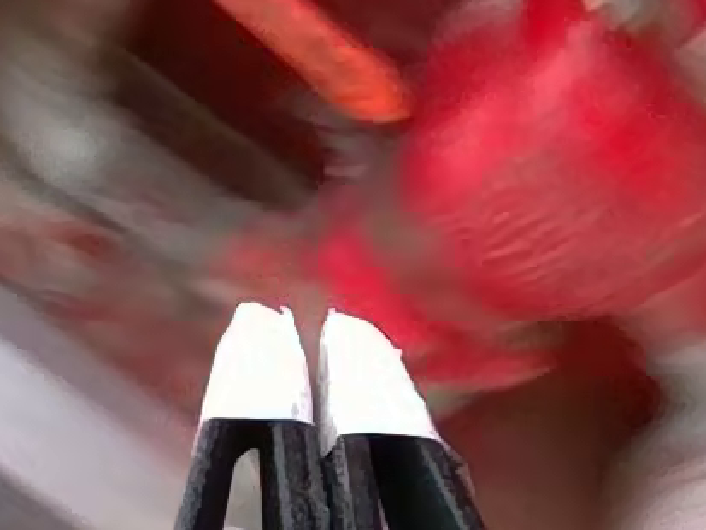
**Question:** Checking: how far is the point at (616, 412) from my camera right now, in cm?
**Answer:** 52.7 centimetres

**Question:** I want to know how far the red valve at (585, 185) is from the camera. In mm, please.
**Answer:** 304 millimetres

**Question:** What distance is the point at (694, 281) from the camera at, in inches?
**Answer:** 12.6 inches

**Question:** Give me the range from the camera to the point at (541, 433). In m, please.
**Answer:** 0.498 metres

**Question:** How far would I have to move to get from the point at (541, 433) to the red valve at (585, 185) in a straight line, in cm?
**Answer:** 21.7 centimetres

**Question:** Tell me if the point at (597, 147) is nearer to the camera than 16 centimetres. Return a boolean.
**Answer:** False

